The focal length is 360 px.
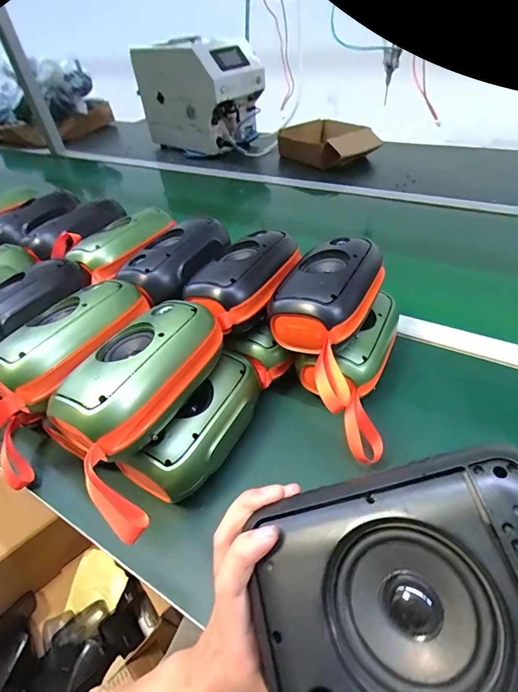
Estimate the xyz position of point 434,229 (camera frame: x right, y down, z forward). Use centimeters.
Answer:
(51.4, -34.0, 104.8)

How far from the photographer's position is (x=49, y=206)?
56.7 cm

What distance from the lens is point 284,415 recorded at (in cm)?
40.8

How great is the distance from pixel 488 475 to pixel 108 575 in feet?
3.293

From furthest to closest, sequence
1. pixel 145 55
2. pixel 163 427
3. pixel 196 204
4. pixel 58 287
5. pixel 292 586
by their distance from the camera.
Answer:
1. pixel 196 204
2. pixel 145 55
3. pixel 58 287
4. pixel 163 427
5. pixel 292 586

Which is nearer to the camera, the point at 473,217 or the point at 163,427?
the point at 163,427

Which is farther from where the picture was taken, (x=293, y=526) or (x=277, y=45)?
(x=277, y=45)

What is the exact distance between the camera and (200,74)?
2.998 feet

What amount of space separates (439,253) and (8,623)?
59.72 inches

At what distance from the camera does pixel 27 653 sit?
0.816m

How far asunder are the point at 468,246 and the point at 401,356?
0.822 m

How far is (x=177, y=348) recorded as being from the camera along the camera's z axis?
0.321 m

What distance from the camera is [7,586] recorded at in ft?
2.768

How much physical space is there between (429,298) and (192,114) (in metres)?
0.923

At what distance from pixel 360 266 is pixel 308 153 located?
86.5 centimetres

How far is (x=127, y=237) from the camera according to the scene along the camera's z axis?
47.9cm

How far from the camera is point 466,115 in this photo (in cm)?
168.9

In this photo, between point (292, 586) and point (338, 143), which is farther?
point (338, 143)

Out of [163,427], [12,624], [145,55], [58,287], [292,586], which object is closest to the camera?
[292,586]

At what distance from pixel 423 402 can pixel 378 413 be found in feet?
0.190

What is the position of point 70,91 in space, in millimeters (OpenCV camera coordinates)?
(-637, -861, 1212)

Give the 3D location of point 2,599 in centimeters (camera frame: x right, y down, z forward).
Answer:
(-60.8, 60.0, 84.9)

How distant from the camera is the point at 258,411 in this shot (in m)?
0.402
